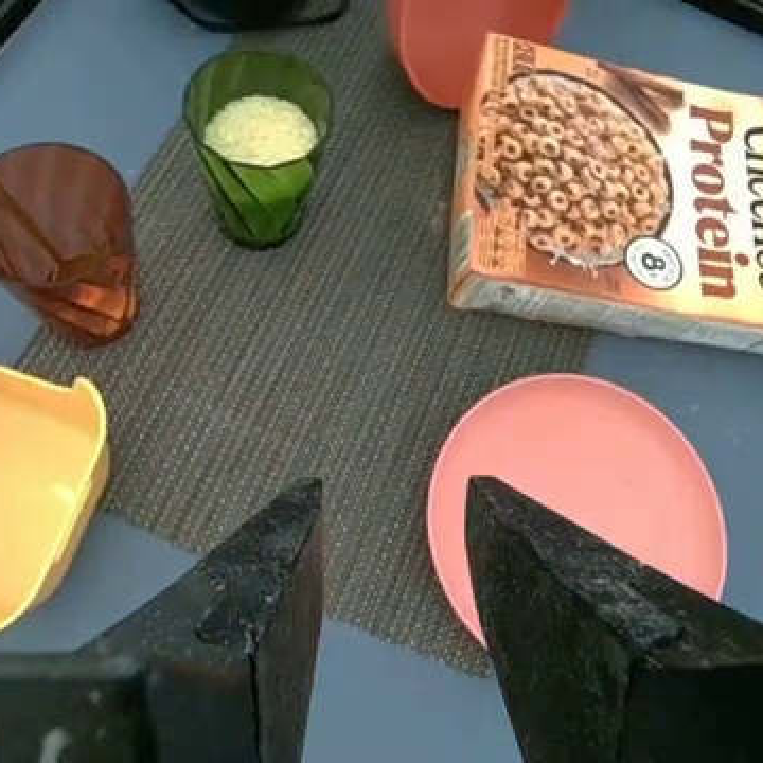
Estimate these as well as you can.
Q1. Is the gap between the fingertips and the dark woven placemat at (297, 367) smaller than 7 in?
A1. No

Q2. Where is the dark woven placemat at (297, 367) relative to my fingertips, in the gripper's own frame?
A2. 1.8 in left, 3.6 in down, 13.7 in forward

